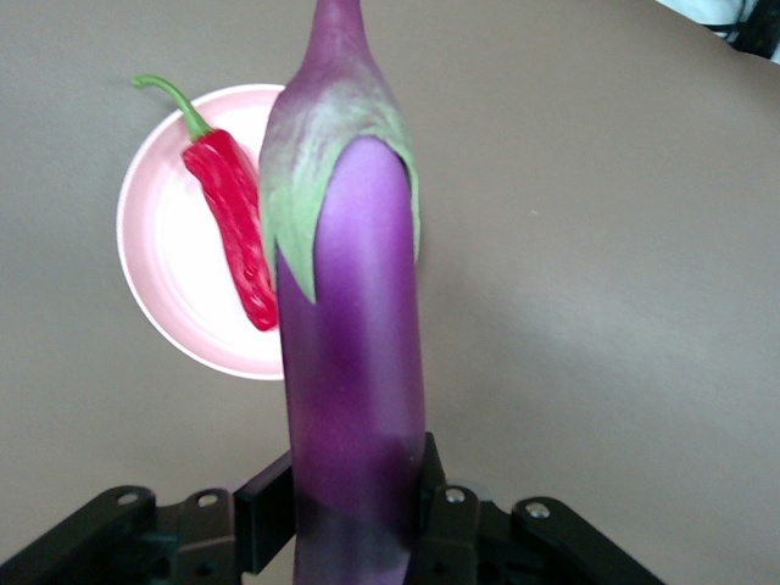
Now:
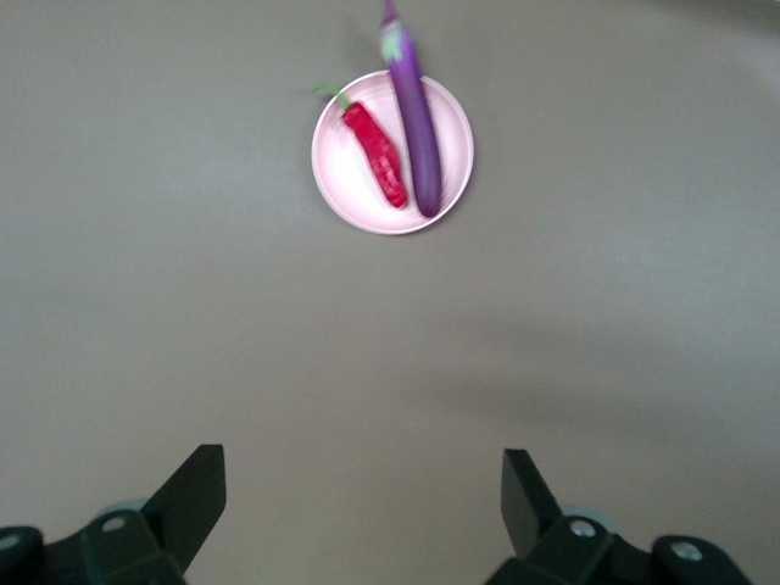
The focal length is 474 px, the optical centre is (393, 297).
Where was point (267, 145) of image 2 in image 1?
[42, 168]
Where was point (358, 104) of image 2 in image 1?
[223, 136]
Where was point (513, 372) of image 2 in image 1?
out of view
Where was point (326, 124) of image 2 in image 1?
[158, 155]
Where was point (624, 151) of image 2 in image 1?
[650, 302]
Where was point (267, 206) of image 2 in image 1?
[24, 280]
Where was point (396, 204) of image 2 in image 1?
[262, 326]
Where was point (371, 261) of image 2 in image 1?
[207, 410]
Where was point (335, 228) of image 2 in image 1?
[151, 343]
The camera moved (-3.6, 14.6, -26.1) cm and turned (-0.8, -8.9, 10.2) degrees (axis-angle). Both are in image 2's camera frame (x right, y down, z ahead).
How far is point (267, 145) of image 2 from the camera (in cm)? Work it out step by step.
Same point in image 1: (42, 168)
Lens distortion: small
Without the rotation = (42, 168) rotated by (0.8, 8.9, -10.2) degrees = (128, 226)
Parallax in x = 128 - 267 = -139 px
Pixels from centre = 128 - 393 = -265 px
Depth = (focal length * move right - pixels from centre * move ahead) / parallax = (474 * (-3.6) - (-265) * (-26.1)) / (-139) = (-1706.4 - 6916.5) / (-139) = -8622.9 / (-139) = 62.0 cm
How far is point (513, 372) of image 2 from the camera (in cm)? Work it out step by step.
Same point in image 1: out of view, so can't triangulate
Depth ~ 63.8 cm
